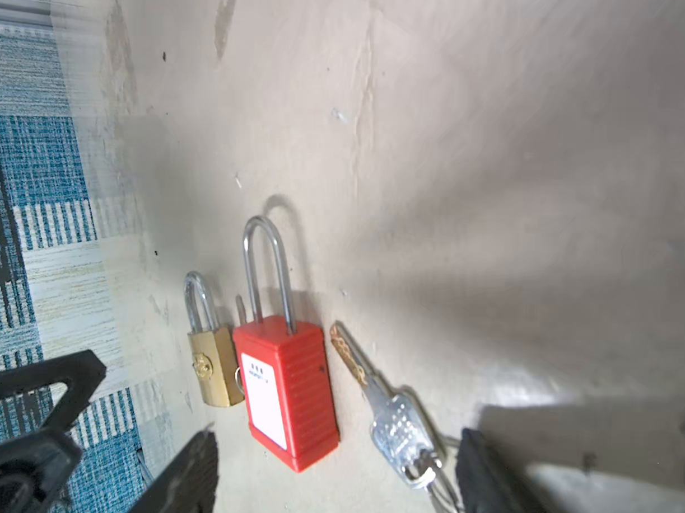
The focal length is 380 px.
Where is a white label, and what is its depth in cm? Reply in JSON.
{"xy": [259, 375], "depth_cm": 14.6}
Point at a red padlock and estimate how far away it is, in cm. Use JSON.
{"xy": [278, 345], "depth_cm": 13.2}
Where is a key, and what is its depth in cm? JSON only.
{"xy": [401, 436], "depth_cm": 11.8}
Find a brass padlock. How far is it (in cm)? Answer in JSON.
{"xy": [210, 342], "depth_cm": 20.5}
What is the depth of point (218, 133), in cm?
18.3
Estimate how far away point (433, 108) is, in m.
0.090
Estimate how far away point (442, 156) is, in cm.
9.0
